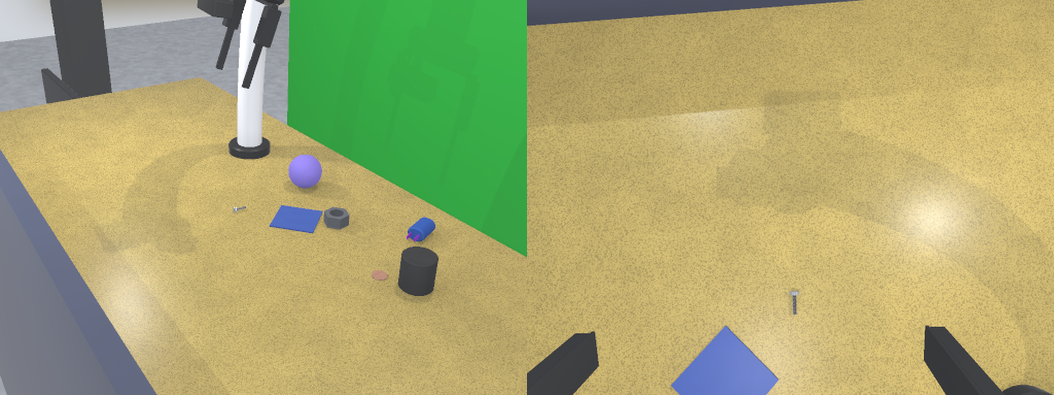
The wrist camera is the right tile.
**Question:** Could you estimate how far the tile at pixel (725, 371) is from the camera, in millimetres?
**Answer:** 314 millimetres

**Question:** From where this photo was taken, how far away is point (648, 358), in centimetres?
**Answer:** 31.7 centimetres

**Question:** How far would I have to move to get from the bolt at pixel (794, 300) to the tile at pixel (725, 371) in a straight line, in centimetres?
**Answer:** 9.7 centimetres

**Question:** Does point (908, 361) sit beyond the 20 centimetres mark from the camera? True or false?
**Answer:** True

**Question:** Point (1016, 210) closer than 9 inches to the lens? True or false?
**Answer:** False

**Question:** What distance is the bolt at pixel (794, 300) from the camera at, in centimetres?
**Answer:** 32.6 centimetres

